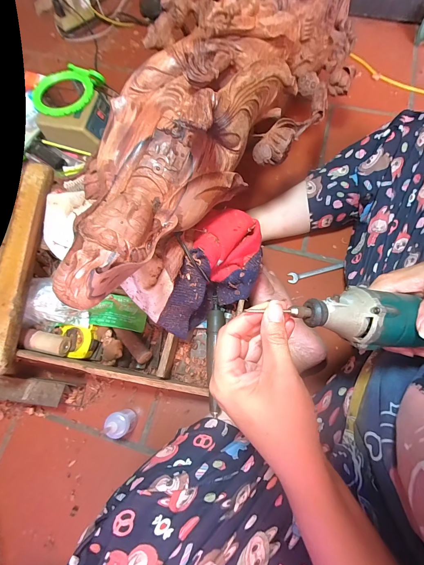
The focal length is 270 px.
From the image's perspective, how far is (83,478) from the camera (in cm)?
42.9

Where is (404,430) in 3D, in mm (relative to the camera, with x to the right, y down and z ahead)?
(173, 133, 247)

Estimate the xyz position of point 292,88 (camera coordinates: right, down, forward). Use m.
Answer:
(0.129, -0.310, 0.438)

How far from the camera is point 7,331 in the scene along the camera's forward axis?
0.36m

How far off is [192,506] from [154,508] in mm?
40

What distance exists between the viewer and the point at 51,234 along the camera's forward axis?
40.0 centimetres

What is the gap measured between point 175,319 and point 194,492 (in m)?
0.20

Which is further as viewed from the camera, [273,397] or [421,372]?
[421,372]

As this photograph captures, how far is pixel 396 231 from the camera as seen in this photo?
410 mm

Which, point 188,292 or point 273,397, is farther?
point 188,292

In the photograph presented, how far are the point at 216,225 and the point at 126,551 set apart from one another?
36.5 cm

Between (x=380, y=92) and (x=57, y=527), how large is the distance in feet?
3.50

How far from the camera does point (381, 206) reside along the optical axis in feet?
1.45

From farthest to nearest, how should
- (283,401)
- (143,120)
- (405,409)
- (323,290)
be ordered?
(323,290) → (143,120) → (405,409) → (283,401)

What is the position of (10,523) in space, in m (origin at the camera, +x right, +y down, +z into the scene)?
(-0.303, 0.364, 0.413)

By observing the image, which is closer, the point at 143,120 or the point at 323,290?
the point at 143,120

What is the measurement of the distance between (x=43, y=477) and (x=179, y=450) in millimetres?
259

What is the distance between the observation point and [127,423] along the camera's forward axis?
0.42 m

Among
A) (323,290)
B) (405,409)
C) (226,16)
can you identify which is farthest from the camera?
(323,290)

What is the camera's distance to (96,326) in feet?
1.45

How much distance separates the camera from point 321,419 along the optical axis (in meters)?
0.33

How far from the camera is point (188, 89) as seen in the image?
30.0 cm

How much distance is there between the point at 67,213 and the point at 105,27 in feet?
2.17
